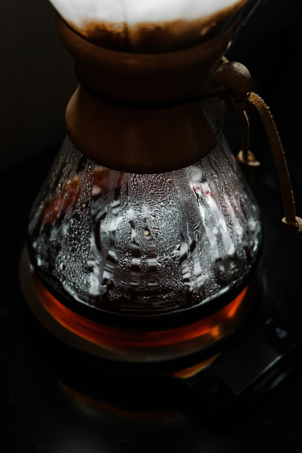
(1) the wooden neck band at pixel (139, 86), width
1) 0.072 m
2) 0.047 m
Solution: 1
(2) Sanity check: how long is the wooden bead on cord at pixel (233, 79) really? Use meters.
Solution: 0.019 m
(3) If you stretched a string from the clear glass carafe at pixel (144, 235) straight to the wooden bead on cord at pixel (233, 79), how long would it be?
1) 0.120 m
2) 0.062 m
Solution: 1
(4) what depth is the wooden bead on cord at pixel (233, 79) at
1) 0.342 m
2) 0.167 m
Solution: 1
